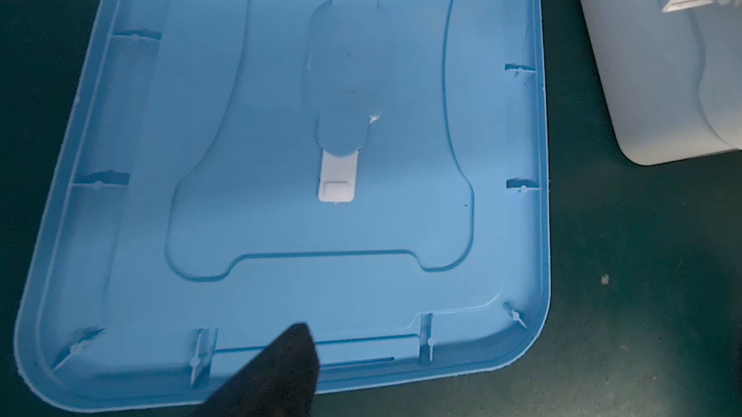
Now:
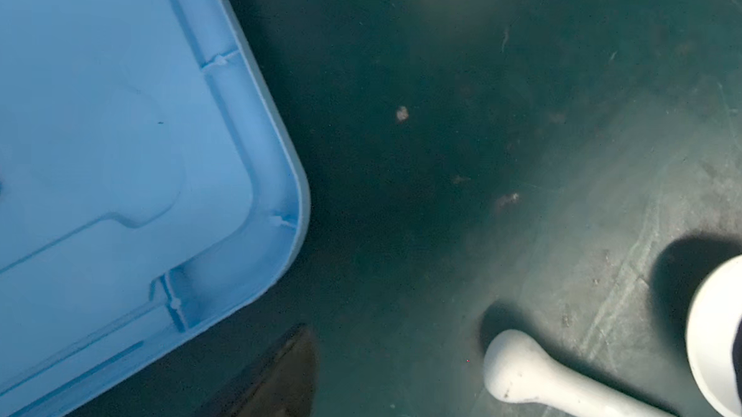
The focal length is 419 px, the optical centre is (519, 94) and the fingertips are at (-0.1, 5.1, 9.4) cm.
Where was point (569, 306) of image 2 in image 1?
out of view
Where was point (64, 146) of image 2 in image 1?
[404, 188]
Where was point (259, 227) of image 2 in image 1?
[496, 313]
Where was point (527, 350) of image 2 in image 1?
out of view
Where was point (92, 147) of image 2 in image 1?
[421, 199]
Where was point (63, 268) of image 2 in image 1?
[367, 273]
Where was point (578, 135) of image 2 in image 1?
[705, 355]
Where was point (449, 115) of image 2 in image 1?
[631, 296]
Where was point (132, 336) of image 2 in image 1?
[388, 350]
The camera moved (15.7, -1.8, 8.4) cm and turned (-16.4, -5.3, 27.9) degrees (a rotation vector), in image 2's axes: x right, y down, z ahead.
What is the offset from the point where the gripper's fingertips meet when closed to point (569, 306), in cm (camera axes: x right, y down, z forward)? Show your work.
Match in image 1: out of view, so can't triangulate
Depth ≈ 18.7 cm
Right of the camera ≈ 2.2 cm
Down from the camera ≈ 8.8 cm
From the fingertips = (right, down, depth) − fingertips = (2.2, 8.8, 18.7) − (-0.1, 5.1, 9.4) = (2.3, 3.7, 9.3) cm
Between the fingers? no
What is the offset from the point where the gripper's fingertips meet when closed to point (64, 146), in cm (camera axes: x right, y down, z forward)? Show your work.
Match in image 1: (404, 188)
Lens distortion: small
Without the rotation = (404, 188) rotated by (16.4, 5.3, -27.9) degrees = (473, 102)
Shift in x = 473 − 64 = 409 px
Pixels from centre = 473 − 519 = -46 px
Depth = (focal length × move right − pixels from centre × move ahead) ÷ shift = (419 × 15.7 − (-46) × 8.4) ÷ 409 = (6578.3 − (-386.4)) ÷ 409 = 6964.7 ÷ 409 = 17.0 cm
Right of the camera ≈ -18.6 cm
Down from the camera ≈ 1.9 cm
From the fingertips = (right, down, depth) − fingertips = (-18.6, 1.9, 17.0) − (-0.1, 5.1, 9.4) = (-18.5, -3.2, 7.6) cm
Between the fingers? no
